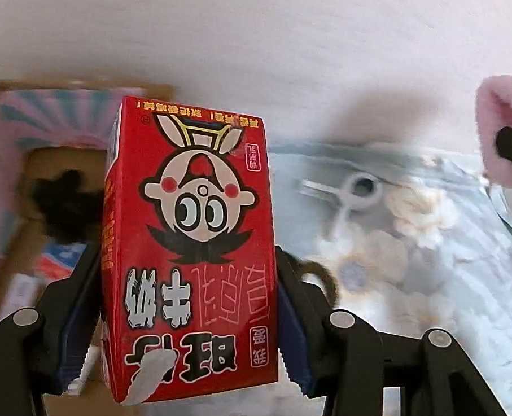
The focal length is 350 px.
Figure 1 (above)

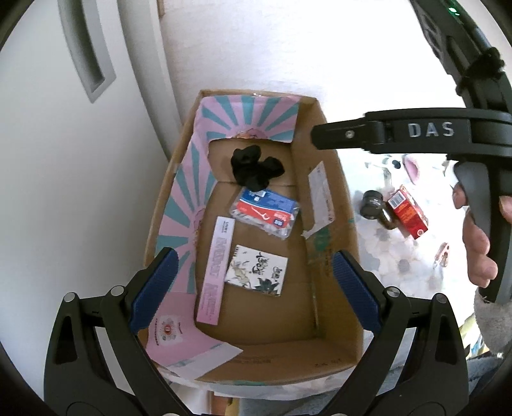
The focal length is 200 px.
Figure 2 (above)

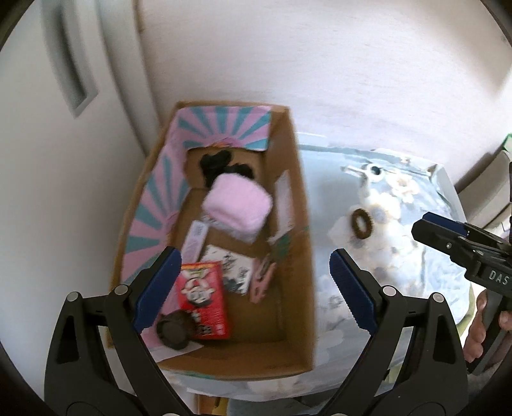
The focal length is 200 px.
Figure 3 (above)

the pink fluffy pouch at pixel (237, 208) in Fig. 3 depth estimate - 22.9 centimetres
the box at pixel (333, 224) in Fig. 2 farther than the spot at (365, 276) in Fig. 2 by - 10.8 centimetres
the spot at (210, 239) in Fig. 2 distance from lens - 24.6 centimetres
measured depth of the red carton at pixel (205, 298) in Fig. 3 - 20.6 centimetres
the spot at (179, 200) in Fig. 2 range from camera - 19.5 centimetres
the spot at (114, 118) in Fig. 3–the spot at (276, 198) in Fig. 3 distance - 26.0 centimetres
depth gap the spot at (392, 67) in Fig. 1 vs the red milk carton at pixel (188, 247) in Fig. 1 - 24.1 centimetres
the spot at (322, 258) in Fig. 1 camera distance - 32.3 centimetres
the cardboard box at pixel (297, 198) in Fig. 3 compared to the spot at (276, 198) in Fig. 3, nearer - the cardboard box at pixel (297, 198) in Fig. 3
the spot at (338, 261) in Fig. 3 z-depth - 9.5 centimetres
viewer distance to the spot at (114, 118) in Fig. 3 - 20.6 centimetres
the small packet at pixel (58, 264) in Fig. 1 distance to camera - 25.7 centimetres
